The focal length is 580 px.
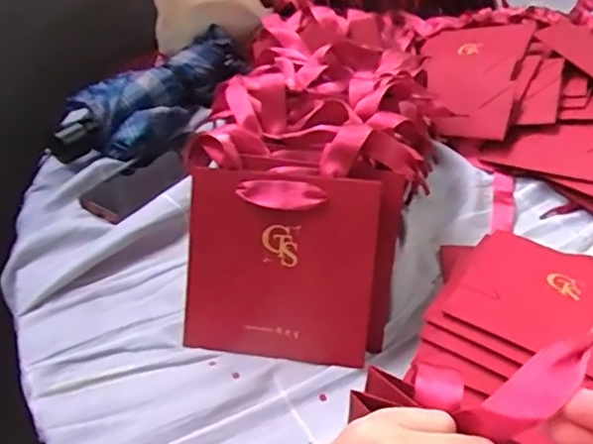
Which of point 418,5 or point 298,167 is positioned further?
point 418,5

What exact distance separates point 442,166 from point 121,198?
0.352 meters

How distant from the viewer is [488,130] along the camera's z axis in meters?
0.625

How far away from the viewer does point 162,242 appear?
531mm

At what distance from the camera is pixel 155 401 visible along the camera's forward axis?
1.353 feet

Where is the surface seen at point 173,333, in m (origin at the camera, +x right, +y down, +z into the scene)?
(-0.098, 0.088, 0.457)

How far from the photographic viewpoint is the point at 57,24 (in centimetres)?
77.3

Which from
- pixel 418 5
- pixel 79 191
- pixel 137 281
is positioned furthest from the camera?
pixel 418 5

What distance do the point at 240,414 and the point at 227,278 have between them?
10.1cm

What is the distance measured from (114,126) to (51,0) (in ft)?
0.658

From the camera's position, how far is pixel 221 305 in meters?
0.448

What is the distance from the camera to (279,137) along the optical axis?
0.459 m

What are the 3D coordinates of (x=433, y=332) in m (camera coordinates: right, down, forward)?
(0.102, 0.082, 0.429)

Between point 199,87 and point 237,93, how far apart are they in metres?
0.266

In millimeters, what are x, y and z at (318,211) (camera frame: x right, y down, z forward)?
(16, -7, 416)

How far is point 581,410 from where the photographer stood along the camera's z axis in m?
0.226

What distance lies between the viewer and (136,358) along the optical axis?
1.451ft

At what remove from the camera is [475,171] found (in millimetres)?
626

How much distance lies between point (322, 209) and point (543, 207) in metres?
0.291

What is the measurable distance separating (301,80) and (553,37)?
385mm

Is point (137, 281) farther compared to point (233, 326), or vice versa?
point (137, 281)

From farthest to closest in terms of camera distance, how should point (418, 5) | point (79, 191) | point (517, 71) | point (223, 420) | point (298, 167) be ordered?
point (418, 5) > point (517, 71) > point (79, 191) > point (298, 167) > point (223, 420)

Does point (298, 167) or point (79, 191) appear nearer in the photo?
point (298, 167)
